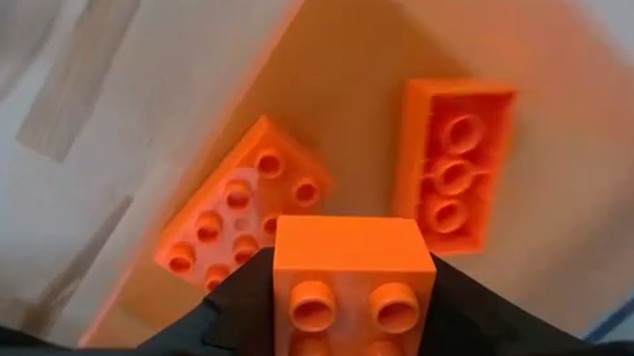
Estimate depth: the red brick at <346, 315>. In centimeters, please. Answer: 8.2 centimeters
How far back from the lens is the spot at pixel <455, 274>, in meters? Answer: 0.087 meters
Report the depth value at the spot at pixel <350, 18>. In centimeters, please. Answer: 14.5 centimeters
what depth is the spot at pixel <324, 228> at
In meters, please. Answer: 0.090 meters
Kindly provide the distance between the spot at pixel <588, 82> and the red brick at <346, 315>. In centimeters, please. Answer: 15.2 centimeters
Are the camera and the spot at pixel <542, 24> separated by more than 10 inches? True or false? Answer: false
